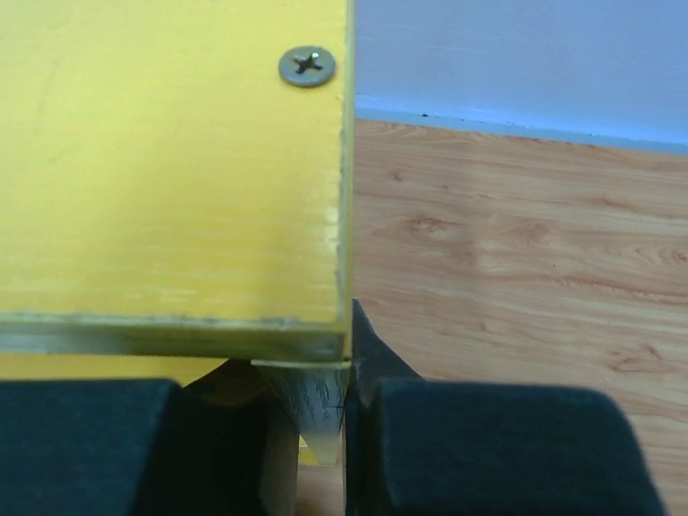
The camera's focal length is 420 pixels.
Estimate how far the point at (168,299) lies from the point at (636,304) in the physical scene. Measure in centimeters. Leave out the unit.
47.9
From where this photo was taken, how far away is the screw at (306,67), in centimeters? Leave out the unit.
8.5
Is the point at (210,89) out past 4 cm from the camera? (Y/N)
Y.
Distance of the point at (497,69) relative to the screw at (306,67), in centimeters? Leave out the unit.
48.1
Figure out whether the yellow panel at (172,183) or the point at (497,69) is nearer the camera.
yellow panel at (172,183)
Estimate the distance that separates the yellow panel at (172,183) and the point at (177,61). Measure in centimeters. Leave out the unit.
3.0
